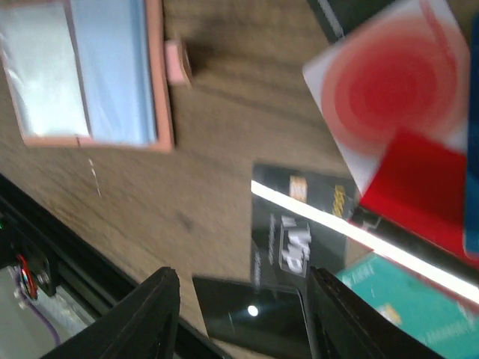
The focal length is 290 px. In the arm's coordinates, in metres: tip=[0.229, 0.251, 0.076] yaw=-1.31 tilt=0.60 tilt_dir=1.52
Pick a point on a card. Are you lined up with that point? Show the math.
Card: pixel (397, 75)
Where the gripper would land if lowered vertically: (312, 220)
Offset right in the picture: about 0.030 m
Offset up in the picture: about 0.067 m
Picture right, in the arm's axes = (cos(yaw), sin(yaw)) = (cos(-1.31), sin(-1.31)) = (0.258, -0.966)
Picture up, in the arm's axes = (-sin(yaw), cos(yaw)) = (0.966, 0.258)
Move = offset right * picture right + offset up * picture up = 0.030 * (0.258, -0.966) + 0.067 * (0.966, 0.258) = (0.072, -0.012) m
Goal = tip + move = (0.229, 0.251) + (0.072, -0.012) = (0.301, 0.239) m
Length of the move = sqrt(0.072^2 + (-0.012)^2) = 0.073 m
Lined up (within 0.02 m)? 0.073 >= 0.02, so no
